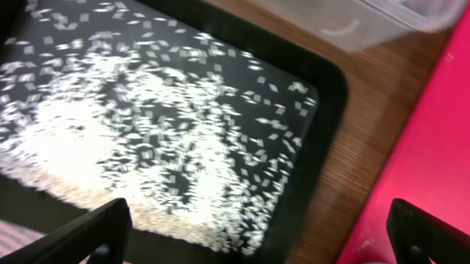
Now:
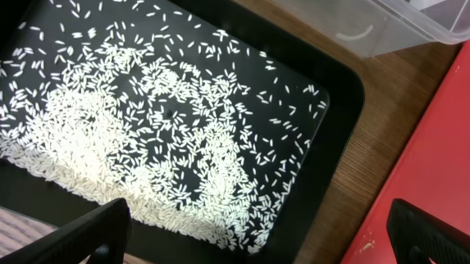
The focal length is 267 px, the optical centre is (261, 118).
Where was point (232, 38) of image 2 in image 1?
[216, 41]
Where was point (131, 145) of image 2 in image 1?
[120, 151]
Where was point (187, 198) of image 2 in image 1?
[178, 202]
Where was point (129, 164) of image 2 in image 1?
[119, 170]
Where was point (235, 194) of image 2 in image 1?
[225, 196]
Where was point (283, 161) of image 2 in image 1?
[273, 161]
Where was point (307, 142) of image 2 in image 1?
[295, 140]
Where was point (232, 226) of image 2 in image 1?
[225, 228]
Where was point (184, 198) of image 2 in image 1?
[175, 202]
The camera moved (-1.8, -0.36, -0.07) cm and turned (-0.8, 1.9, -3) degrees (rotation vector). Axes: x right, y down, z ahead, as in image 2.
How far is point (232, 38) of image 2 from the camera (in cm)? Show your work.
Same point in image 1: (216, 41)
Lens distortion: small
Without the rotation = (216, 41) rotated by (0.8, -1.9, 3) degrees = (211, 34)
Parallax in x = 211 - 232 = -21 px
Pixels from centre = 211 - 261 = -50 px
Depth = (focal length × move right - pixels from centre × move ahead) / parallax = (267 × (-1.8) - (-50) × (-0.07)) / (-21) = (-480.6 - 3.5) / (-21) = -484.1 / (-21) = 23.1 cm
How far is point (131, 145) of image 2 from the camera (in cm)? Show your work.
Same point in image 1: (120, 151)
Lens distortion: small
Without the rotation = (120, 151) rotated by (0.8, -1.9, 3) degrees = (107, 140)
Parallax in x = 107 - 131 = -24 px
Pixels from centre = 107 - 261 = -154 px
Depth = (focal length × move right - pixels from centre × move ahead) / parallax = (267 × (-1.8) - (-154) × (-0.07)) / (-24) = (-480.6 - 10.78) / (-24) = -491.38 / (-24) = 20.5 cm
